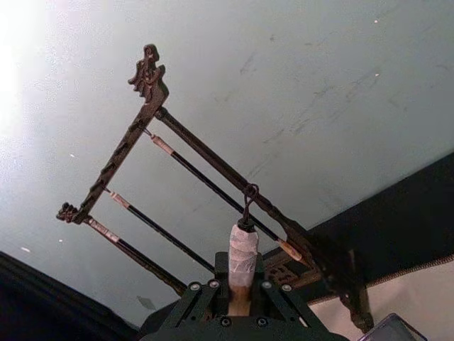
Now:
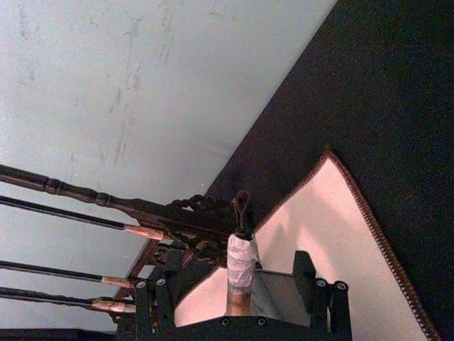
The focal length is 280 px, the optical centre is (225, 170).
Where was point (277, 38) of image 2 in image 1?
[433, 134]
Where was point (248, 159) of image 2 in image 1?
[365, 221]
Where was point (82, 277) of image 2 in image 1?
[205, 265]
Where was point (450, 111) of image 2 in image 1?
out of view
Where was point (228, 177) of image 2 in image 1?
[335, 229]
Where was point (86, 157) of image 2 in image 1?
hidden
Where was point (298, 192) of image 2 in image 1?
[431, 267]
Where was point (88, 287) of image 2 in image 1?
[144, 275]
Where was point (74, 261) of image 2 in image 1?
[150, 248]
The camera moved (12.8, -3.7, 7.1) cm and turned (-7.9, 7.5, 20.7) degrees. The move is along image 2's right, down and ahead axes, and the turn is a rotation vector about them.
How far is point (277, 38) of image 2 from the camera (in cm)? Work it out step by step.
In image 1: (433, 134)
Lens distortion: small
Corrected for the turn = (433, 134) rotated by (7.9, -7.5, -20.7) degrees = (358, 36)
Disparity in x = 358 - 277 = 81 px
Pixels from centre = 358 - 225 = 133 px
Depth = (focal length × move right - pixels from centre × move ahead) / disparity = (280 × 12.8 - 133 × 7.1) / 81 = (3584 - 944.3) / 81 = 2639.7 / 81 = 32.6 cm
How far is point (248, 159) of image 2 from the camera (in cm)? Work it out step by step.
In image 1: (365, 221)
Lens distortion: small
Corrected for the turn = (365, 221) rotated by (7.9, -7.5, -20.7) degrees = (324, 138)
Disparity in x = 324 - 248 = 76 px
Pixels from centre = 324 - 225 = 99 px
Depth = (focal length × move right - pixels from centre × move ahead) / disparity = (280 × 12.8 - 99 × 7.1) / 76 = (3584 - 702.9) / 76 = 2881.1 / 76 = 37.9 cm
